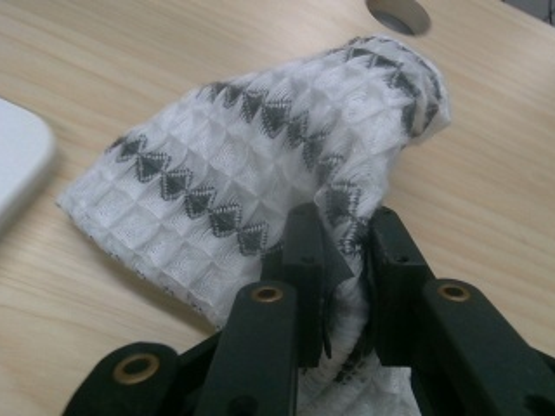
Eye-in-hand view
I need to know: is the surface at (408, 344) over 30 mm from the camera? Reply YES or NO.
YES
I need to know which is nearer the camera, the surface at (202, 186) or the surface at (500, 182).
The surface at (202, 186)
which is deeper the surface at (16, 162) or the surface at (297, 160)
The surface at (16, 162)
Which object has the greater depth, the surface at (214, 118) or the surface at (401, 311)?
The surface at (214, 118)
